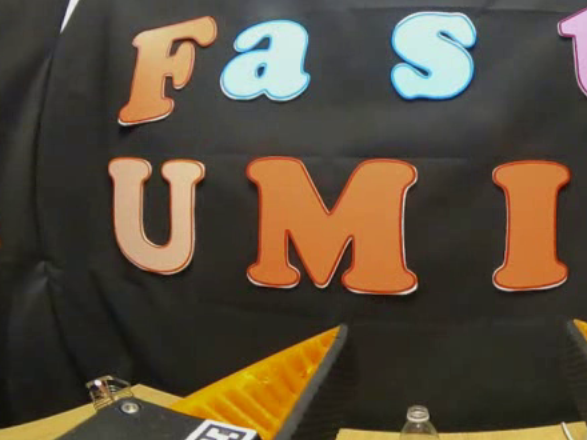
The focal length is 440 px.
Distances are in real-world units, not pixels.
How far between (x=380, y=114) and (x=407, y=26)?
0.259 m

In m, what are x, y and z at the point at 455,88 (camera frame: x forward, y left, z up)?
(0.818, -0.336, 0.316)

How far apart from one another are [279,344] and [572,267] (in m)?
0.633

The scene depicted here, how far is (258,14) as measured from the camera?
0.945 meters

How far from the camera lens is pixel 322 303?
862mm

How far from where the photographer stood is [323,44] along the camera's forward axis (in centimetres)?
89.8

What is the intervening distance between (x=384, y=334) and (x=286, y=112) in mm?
557

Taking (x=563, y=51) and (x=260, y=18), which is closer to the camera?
(x=563, y=51)

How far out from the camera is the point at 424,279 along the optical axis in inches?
32.34

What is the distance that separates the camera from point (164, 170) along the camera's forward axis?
3.014ft

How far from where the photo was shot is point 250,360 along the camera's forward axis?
0.888m

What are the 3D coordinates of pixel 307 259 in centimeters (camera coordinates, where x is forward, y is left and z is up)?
(86.2, -2.5, -8.9)

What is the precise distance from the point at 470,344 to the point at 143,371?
747mm

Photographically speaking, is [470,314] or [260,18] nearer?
[470,314]

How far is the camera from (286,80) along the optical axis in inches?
35.82

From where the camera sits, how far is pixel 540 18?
0.778 m

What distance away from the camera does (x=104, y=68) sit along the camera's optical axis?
0.995 m

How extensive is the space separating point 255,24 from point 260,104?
0.803 feet

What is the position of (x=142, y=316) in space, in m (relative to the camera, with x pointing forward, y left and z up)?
(0.932, 0.365, -0.258)

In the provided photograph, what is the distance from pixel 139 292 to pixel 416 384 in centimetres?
63.2
